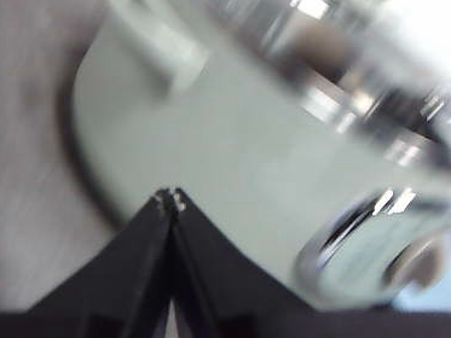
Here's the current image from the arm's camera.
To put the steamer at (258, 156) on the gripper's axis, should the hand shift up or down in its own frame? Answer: down
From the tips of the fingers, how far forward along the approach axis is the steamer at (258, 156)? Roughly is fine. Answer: 11 centimetres
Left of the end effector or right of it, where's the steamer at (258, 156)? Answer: right
